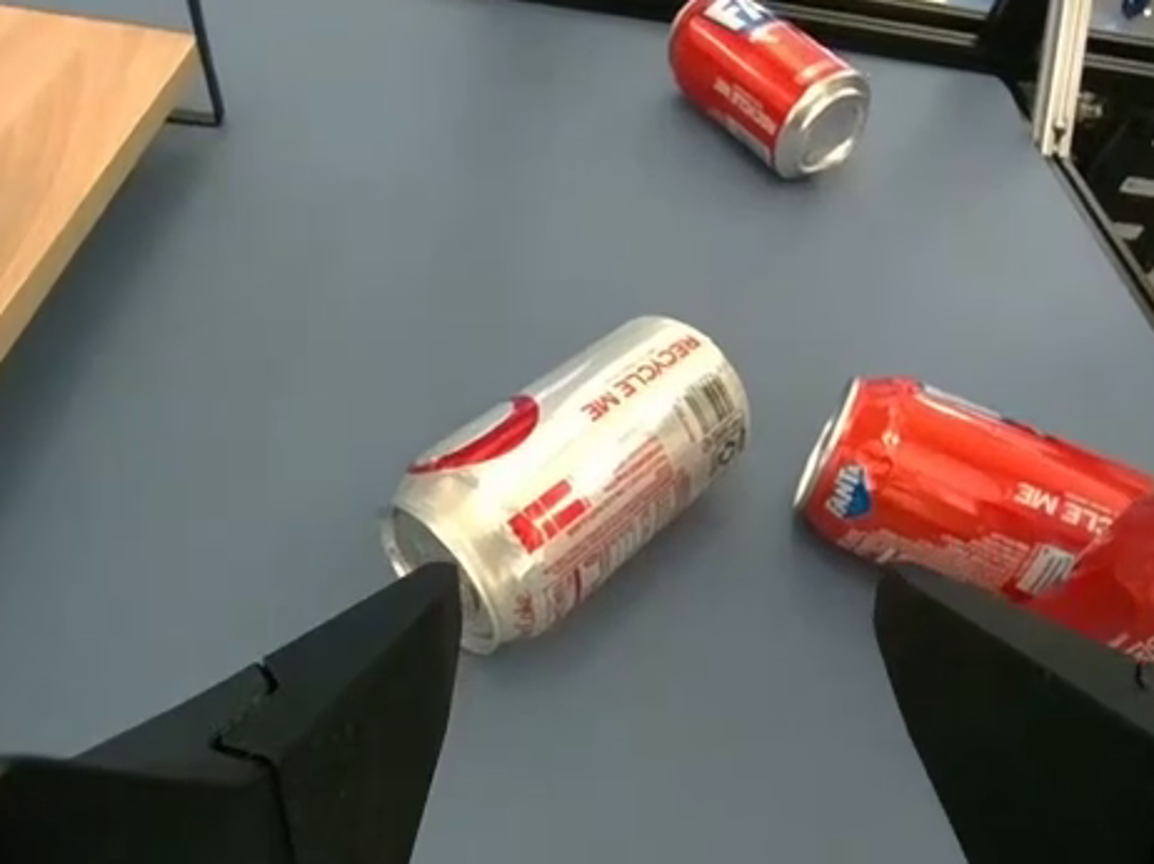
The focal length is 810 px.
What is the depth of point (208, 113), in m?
0.418
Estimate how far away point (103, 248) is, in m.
0.349
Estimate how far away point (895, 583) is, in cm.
10.2
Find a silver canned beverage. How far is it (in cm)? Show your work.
Pixel: (555, 483)
Edges: (512, 398), (630, 556)
Span in the image = sqrt((630 - 512)^2 + (556 - 398)^2) = 197 px
Real span ≈ 6.0 cm
Distance from the camera = focal length * real span / span in the image = 810 * 6.0 / 197 = 24.7 cm
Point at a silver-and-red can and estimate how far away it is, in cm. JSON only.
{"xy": [773, 86], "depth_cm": 43.3}
